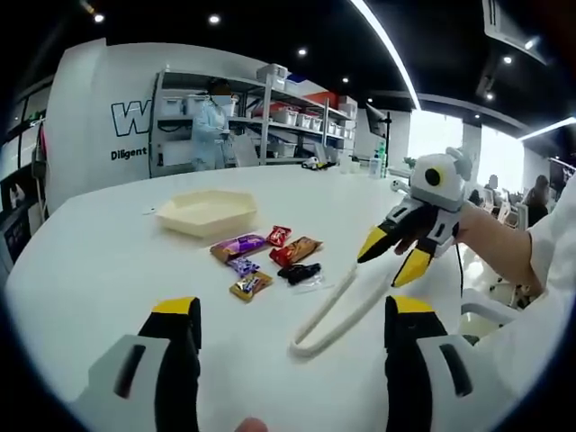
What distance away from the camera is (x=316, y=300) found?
18.2 cm

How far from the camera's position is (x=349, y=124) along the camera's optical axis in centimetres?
428.8

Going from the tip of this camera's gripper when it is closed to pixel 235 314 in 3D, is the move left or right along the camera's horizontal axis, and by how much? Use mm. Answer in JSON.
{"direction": "left", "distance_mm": 50}

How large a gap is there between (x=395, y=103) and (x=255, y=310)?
6042 mm

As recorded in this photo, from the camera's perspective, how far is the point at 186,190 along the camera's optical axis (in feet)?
1.863

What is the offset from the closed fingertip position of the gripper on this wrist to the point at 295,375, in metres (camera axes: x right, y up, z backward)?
(0.005, -0.065, 0.023)

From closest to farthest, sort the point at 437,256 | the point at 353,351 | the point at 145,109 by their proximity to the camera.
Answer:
the point at 353,351 < the point at 437,256 < the point at 145,109

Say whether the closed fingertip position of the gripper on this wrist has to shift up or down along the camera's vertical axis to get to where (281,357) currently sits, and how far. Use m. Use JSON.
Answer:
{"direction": "down", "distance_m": 0.059}

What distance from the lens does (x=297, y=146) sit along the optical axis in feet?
11.169

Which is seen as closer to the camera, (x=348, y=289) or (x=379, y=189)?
(x=348, y=289)

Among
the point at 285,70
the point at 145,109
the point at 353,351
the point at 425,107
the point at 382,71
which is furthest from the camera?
the point at 425,107

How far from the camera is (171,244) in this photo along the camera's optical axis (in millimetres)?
253

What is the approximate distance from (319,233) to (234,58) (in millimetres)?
3348

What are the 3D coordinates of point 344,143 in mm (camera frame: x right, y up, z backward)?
(1283, 1785, -4338)

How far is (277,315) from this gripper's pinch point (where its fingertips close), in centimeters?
5.6

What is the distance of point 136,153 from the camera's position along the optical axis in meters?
1.872

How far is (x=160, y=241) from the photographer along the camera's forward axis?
0.838 ft

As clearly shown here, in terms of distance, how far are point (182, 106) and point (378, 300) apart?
2.623 m

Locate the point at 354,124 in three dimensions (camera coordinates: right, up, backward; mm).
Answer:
(1591, 2346, -4311)

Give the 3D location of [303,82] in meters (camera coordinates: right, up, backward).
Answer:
(0.247, 2.866, -3.352)

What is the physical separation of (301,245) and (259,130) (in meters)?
3.021

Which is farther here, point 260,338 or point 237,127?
point 237,127

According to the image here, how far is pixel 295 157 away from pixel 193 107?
6.486 ft

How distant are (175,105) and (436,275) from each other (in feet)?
8.791

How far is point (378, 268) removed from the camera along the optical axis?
9.30 inches

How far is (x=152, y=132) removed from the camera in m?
1.639
